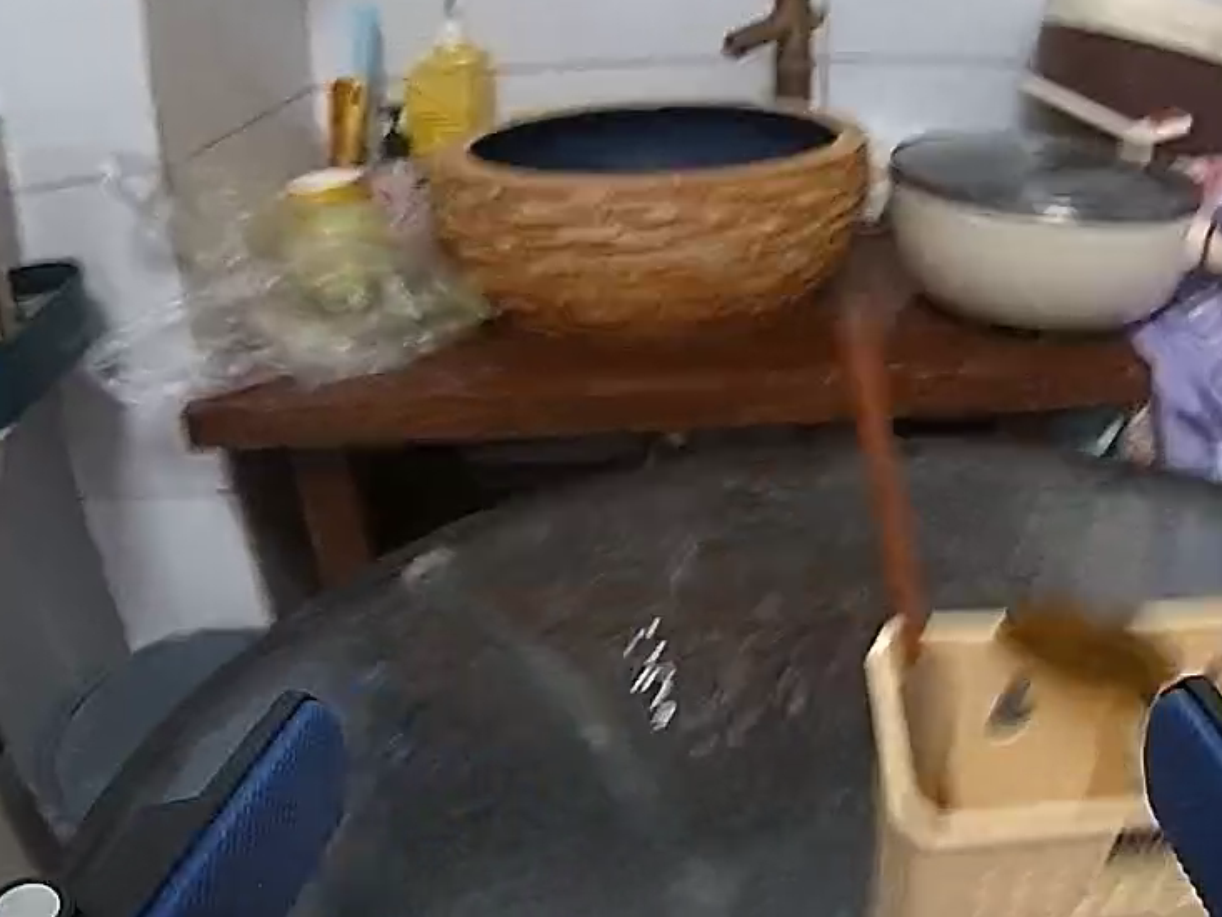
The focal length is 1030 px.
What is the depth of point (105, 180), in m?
0.66
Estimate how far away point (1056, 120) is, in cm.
104.5
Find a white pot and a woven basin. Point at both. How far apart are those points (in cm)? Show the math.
White pot: at (1036, 257), depth ≈ 76.9 cm
Woven basin: at (652, 215), depth ≈ 73.4 cm
Gap across the image ≈ 29.4 cm
Depth gap = 76.9 - 73.4 = 3.5 cm
Total distance = √(gap across the image² + depth gap²) = √(29.4² + 3.5²) = 29.6 cm
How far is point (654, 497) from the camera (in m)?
0.62
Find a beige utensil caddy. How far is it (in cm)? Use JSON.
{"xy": [1061, 907], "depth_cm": 21.0}
